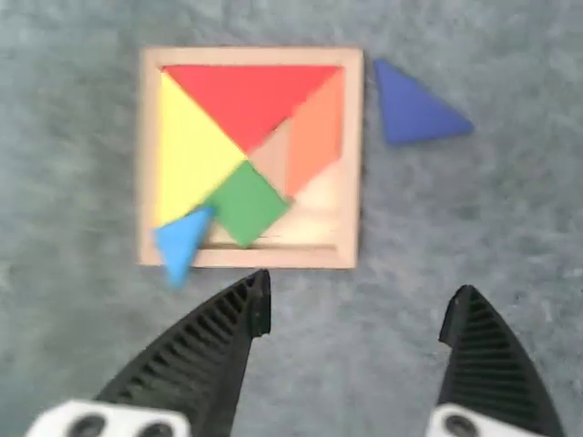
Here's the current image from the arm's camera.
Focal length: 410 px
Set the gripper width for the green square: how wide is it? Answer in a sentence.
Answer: It's about 37 millimeters across.
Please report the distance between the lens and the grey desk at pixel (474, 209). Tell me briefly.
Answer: Close to 236 millimeters.
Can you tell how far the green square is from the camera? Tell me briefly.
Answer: Around 246 millimeters.
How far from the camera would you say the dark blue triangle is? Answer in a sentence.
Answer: That's 230 millimeters.
